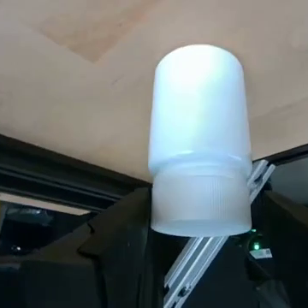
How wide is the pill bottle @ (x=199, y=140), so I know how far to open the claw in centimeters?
3.9 cm wide.

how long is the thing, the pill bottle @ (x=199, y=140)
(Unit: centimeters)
Looks like 7.8 cm.

